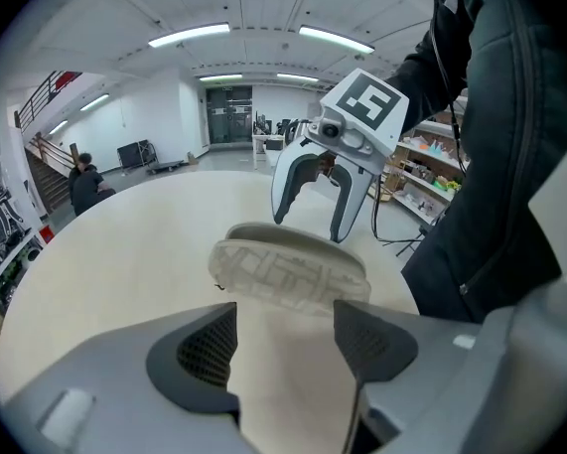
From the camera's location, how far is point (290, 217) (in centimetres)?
32.5

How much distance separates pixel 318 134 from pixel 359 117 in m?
0.049

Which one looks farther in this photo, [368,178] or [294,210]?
[294,210]

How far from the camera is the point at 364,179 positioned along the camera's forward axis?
0.153 meters

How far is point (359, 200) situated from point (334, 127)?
8.5 cm

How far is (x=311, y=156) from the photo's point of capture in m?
0.172

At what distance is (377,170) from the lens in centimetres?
14.8

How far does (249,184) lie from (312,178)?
0.997 ft

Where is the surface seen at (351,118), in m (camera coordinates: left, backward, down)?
(-0.070, -0.129, -0.114)

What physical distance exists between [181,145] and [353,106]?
16.868 feet

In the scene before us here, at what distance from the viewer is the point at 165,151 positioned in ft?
11.413

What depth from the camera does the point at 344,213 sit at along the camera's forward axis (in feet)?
0.517

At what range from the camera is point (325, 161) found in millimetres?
185

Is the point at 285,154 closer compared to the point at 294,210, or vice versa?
the point at 285,154

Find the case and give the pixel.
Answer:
(290, 273)

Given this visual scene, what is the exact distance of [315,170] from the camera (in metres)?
0.212

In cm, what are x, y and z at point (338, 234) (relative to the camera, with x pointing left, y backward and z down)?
(-6.1, -16.1, 0.9)

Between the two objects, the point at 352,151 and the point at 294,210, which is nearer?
the point at 352,151
